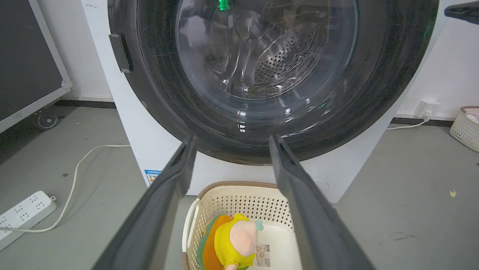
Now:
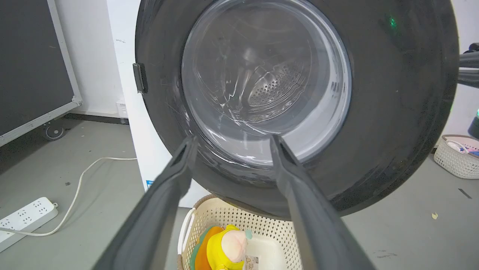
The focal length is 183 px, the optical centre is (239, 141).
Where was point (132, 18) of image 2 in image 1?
out of view
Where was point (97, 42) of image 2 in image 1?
[80, 18]
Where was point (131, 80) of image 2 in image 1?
[110, 57]
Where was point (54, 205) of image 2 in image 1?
[52, 199]
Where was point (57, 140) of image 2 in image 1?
[51, 129]
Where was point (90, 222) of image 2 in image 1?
[91, 214]
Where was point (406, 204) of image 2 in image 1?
[423, 182]
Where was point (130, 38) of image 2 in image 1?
out of view
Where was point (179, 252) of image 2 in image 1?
[184, 250]
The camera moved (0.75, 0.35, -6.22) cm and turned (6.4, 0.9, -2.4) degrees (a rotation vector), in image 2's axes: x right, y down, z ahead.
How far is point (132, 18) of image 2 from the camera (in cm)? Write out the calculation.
Match in image 1: out of view, so can't triangulate
Depth ~ 35.5 cm
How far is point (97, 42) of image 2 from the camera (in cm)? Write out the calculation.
Match in image 1: (80, 18)
Lens distortion: too large to triangulate
Depth ~ 88.8 cm
